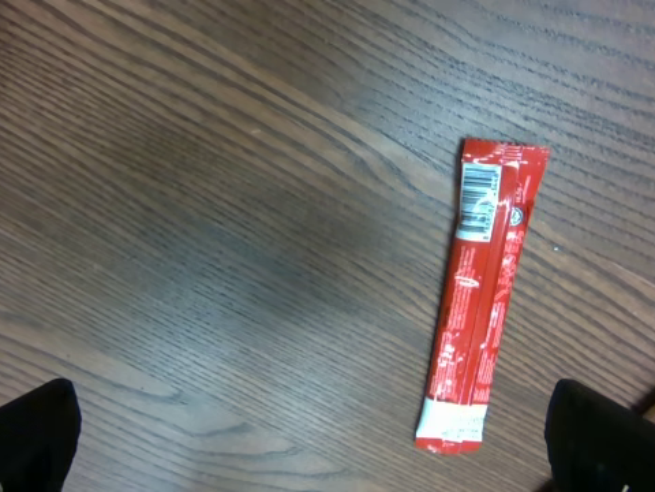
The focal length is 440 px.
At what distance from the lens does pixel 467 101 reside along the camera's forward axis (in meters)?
0.188

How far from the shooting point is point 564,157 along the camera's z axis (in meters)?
0.195

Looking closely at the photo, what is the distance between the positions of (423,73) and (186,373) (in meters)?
0.184

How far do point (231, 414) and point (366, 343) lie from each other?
8.3 cm

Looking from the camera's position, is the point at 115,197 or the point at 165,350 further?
the point at 165,350

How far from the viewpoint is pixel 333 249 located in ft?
0.680

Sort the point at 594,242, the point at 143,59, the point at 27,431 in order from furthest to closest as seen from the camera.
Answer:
the point at 594,242 → the point at 143,59 → the point at 27,431

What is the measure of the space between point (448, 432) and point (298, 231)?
0.425 ft

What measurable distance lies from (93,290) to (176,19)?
132 mm

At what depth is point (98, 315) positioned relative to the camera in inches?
8.58

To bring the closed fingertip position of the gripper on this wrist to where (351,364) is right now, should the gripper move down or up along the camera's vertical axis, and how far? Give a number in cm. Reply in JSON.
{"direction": "down", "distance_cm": 2.6}

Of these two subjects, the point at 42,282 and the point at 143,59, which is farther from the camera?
the point at 42,282

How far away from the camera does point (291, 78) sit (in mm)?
185

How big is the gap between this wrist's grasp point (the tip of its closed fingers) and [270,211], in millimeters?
120

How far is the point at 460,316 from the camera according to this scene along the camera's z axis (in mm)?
209

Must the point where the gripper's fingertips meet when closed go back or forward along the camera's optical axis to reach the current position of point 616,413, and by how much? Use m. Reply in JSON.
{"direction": "back", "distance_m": 0.018}

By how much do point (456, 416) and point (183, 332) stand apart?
144 mm

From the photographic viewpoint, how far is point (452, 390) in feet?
0.724

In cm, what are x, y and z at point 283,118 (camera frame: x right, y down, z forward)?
(-1.9, -5.5, 19.0)

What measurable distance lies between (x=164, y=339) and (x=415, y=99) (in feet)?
0.544

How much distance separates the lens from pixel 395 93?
0.187m

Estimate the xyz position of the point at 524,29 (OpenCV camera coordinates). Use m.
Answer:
(0.079, -0.087, 0.180)

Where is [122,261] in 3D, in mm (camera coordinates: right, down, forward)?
(-100, 8, 210)

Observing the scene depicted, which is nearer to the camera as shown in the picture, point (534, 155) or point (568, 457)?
point (568, 457)

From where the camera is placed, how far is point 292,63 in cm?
18.4

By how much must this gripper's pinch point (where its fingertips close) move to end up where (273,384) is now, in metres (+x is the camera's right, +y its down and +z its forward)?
(-0.023, 0.038, 0.134)

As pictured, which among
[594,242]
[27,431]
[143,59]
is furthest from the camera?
[594,242]
